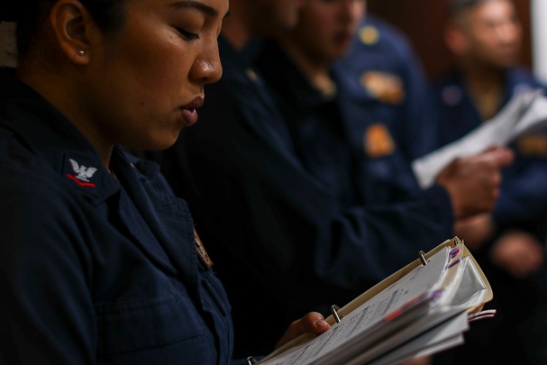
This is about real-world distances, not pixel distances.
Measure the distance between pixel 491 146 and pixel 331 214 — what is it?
0.39 metres

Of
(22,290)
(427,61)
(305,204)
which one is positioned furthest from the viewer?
(427,61)

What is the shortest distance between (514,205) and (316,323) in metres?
2.64

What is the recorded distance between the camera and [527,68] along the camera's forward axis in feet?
13.9

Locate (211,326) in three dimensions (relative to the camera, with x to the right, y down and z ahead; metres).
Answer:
(-0.07, 0.15, 0.98)

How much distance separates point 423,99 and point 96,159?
8.95ft

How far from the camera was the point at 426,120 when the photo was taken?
3790mm

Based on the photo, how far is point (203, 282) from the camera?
1.01 meters

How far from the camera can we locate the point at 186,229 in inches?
40.1

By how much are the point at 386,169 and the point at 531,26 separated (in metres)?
2.08

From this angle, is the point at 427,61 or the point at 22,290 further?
the point at 427,61

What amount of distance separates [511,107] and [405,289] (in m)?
0.89

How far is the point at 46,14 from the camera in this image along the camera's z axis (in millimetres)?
898

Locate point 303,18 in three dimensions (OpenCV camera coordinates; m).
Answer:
(0.08, -0.45, 2.44)

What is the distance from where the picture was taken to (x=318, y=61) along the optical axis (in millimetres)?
2467

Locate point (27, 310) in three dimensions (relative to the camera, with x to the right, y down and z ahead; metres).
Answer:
(-0.21, 0.11, 0.78)

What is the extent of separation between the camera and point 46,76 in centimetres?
92

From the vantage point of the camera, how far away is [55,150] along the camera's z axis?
2.90 feet

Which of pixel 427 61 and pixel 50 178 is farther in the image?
pixel 427 61

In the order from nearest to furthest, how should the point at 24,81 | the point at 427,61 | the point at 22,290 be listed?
the point at 22,290 < the point at 24,81 < the point at 427,61

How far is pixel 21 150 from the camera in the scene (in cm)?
86

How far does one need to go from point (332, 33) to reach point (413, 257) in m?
1.18

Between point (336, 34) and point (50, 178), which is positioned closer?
point (50, 178)
